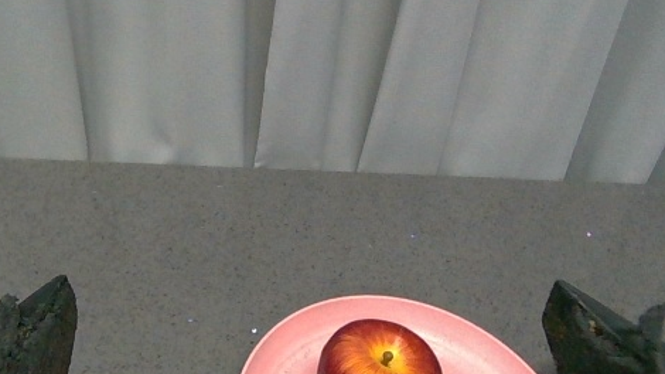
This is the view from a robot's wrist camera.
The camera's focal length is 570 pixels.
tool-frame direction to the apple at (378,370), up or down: down
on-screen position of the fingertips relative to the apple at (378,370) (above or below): above
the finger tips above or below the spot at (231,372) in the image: above
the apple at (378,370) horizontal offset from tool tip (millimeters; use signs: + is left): -67
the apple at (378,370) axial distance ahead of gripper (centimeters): 17
